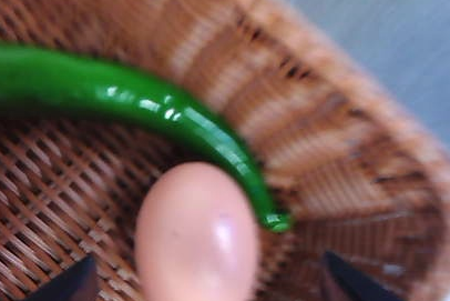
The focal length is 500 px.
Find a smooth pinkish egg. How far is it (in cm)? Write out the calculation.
Position in the image: (195, 230)
Edges: (135, 249), (258, 249)
Apparent size = 258 − 135 = 123 px
Real size ≈ 4.3 cm
Distance = focal length × real size / apparent size = 500 × 4.3 / 123 = 17.5 cm
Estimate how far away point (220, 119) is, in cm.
19.8
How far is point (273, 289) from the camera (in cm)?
21.2
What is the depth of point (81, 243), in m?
0.200
